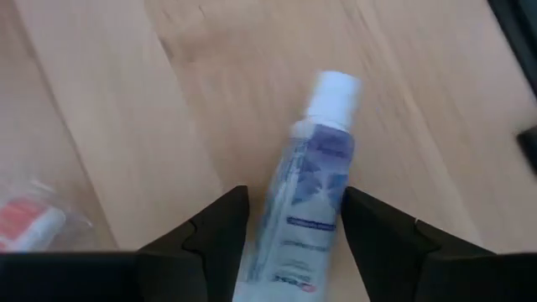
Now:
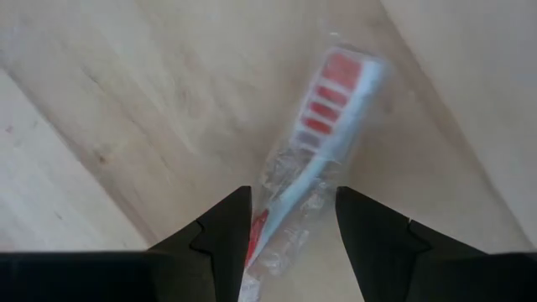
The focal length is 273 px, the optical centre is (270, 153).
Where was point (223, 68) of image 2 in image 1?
out of view
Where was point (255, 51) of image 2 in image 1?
out of view
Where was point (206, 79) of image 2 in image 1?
out of view
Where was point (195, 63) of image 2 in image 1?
out of view
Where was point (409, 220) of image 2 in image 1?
on the gripper
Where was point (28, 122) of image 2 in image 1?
out of view
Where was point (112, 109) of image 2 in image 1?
out of view
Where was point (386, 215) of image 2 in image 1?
on the gripper
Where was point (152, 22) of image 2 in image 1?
out of view
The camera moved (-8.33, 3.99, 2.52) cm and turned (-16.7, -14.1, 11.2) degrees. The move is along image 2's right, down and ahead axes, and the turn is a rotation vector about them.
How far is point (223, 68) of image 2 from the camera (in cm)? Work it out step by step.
Same point in image 1: out of view, so can't triangulate
Depth ≈ 10.9 cm
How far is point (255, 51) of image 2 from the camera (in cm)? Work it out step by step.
Same point in image 1: out of view, so can't triangulate
Depth ≈ 10.6 cm
